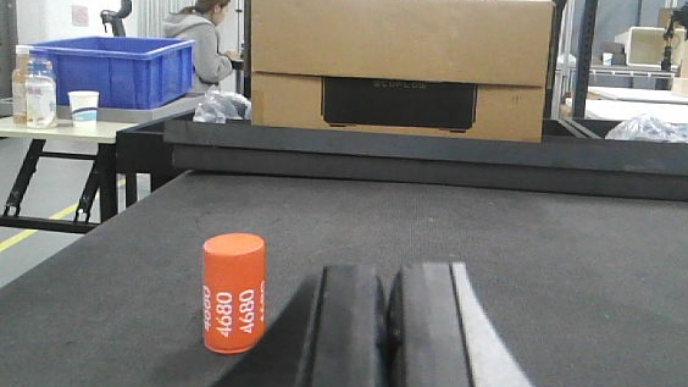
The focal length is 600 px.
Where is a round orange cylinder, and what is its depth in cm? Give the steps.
Position in the image: (234, 256)
Endpoints: (234, 233), (234, 353)
Size in the image = 353 - 233 = 120 px
Physical size ≈ 9.0 cm
Depth = focal length * physical size / size in the image = 600 * 9.0 / 120 = 45.0 cm
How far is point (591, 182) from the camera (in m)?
0.935
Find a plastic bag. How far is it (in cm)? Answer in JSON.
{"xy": [647, 127], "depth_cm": 170.2}
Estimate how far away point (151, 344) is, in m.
0.474
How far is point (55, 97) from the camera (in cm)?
148.6
